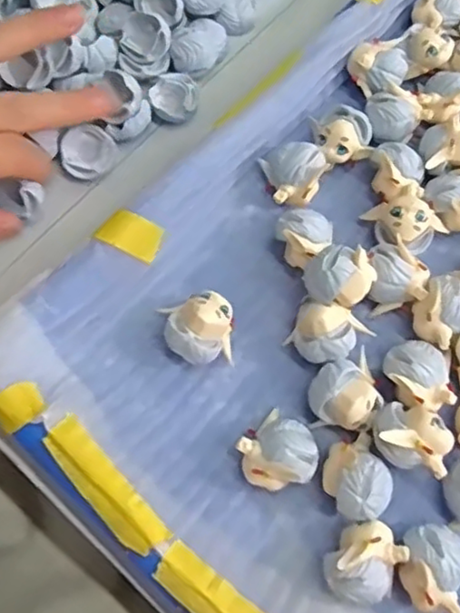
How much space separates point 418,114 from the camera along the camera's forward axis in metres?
0.285

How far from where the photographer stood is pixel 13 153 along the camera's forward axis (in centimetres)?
25.6

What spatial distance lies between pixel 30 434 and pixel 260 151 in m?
0.150

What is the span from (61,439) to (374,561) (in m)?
0.118

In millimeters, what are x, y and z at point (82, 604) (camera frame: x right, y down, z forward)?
(-68, 137, 336)

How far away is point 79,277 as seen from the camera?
0.260m

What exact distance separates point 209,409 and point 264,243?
7.4cm

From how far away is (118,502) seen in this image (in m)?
0.238

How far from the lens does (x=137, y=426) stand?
0.263m

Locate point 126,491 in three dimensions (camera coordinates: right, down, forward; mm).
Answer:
(-35, 62, 239)

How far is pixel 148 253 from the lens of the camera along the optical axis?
0.271 m

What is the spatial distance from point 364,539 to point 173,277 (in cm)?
12.5

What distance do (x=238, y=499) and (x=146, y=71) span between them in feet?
0.637

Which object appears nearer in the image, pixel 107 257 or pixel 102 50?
pixel 107 257

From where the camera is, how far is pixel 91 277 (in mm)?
262

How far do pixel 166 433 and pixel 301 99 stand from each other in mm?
157

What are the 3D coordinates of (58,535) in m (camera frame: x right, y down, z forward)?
(-0.088, 0.116, 0.366)

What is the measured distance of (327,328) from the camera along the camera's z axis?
0.258m

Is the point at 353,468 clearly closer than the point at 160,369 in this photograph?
Yes

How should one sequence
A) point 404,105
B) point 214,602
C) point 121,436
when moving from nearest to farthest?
point 214,602
point 121,436
point 404,105

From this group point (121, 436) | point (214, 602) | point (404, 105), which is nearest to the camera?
point (214, 602)

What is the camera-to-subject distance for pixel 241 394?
274mm

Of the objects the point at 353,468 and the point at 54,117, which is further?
the point at 54,117
